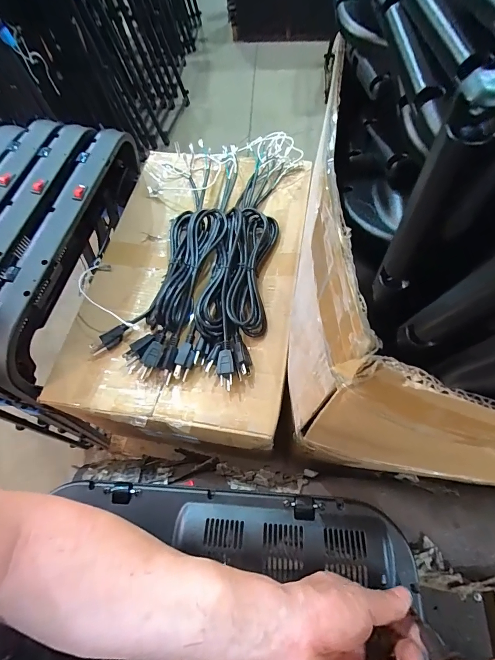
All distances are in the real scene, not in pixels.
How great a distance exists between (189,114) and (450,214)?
2.648 meters

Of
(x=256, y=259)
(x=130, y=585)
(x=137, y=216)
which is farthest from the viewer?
(x=137, y=216)

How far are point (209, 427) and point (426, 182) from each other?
15.56 inches

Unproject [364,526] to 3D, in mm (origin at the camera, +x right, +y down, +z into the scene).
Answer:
(138, 230, 397)

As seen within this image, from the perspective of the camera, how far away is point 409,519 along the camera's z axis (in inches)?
17.39

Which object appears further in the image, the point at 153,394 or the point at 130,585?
the point at 153,394

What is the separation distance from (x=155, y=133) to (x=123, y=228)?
77.96 inches

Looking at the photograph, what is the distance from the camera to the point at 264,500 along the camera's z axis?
1.389 feet

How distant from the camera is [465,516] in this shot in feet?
1.429

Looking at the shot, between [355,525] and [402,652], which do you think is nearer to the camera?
[402,652]

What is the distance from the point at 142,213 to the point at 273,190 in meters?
0.256

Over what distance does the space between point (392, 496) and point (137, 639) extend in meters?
0.347

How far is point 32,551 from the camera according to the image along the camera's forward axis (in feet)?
0.919

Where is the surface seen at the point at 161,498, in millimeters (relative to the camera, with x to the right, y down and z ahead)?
(-110, 216, 432)

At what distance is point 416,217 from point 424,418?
133 mm

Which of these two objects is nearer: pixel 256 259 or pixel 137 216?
pixel 256 259

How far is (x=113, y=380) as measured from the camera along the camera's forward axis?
0.495 m

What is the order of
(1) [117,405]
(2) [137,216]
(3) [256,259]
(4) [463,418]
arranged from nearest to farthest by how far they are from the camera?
(4) [463,418] < (1) [117,405] < (3) [256,259] < (2) [137,216]

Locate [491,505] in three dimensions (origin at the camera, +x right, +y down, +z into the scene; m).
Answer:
(0.319, 0.231, 0.443)

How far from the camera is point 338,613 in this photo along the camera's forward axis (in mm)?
288

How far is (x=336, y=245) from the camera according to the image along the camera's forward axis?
0.223m

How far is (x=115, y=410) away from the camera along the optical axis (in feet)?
1.536

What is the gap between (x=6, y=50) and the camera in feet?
4.744
